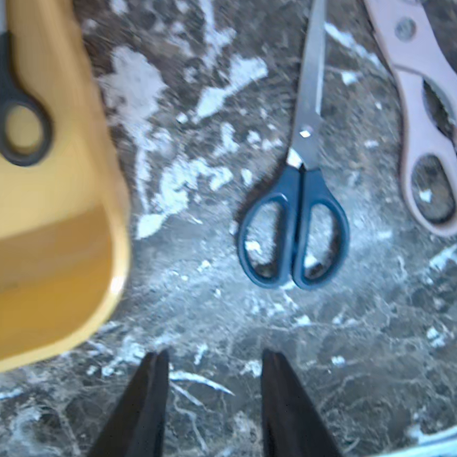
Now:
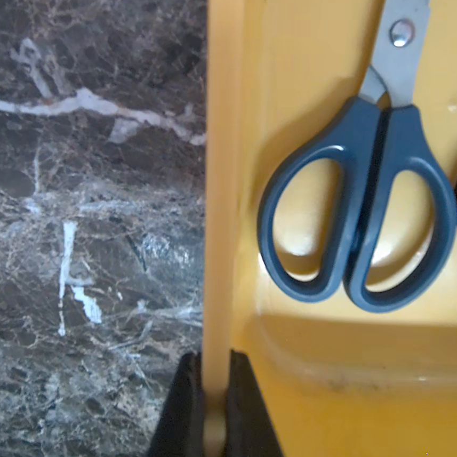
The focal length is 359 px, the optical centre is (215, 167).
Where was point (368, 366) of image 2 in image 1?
[51, 265]
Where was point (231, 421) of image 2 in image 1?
on the gripper
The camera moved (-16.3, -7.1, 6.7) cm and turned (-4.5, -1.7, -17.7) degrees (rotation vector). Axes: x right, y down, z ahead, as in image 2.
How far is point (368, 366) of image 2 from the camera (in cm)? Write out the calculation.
In image 1: (51, 265)
Lens distortion: small, but non-square pixels can throw off triangulation
Depth by eye ≈ 14.9 cm
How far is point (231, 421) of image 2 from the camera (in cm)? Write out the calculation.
In image 1: it moves with the camera, so can't triangulate
Depth by eye ≈ 6.7 cm
